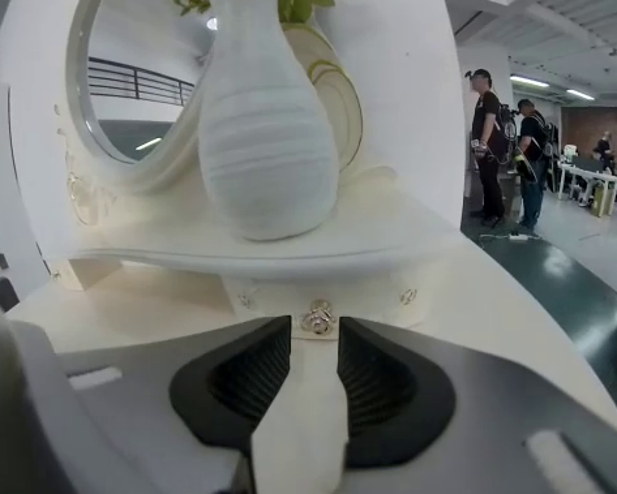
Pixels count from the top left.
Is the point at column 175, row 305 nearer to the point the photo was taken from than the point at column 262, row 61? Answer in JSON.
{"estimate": false}
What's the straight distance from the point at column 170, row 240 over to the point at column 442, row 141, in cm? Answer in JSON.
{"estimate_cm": 34.9}
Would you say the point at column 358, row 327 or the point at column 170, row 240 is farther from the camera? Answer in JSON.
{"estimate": "point at column 170, row 240"}
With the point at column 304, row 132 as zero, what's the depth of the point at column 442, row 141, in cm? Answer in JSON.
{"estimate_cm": 9.7}
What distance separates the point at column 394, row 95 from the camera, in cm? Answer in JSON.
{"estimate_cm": 18.7}
